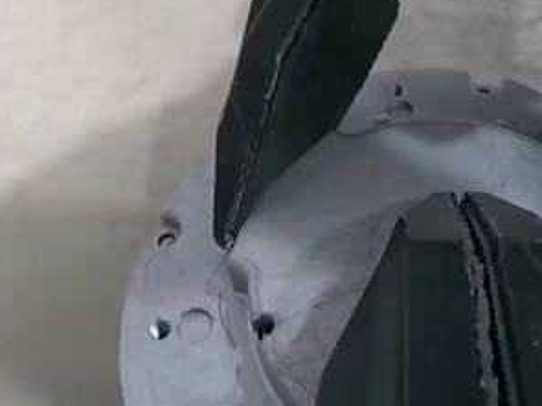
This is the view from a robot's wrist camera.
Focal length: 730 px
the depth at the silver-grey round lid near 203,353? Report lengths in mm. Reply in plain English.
About 111mm from the camera.
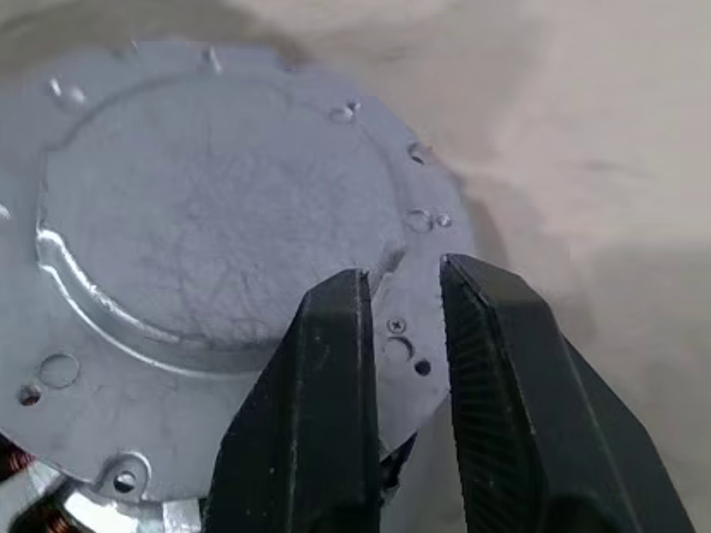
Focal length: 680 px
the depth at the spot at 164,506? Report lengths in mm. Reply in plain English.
About 101mm from the camera.
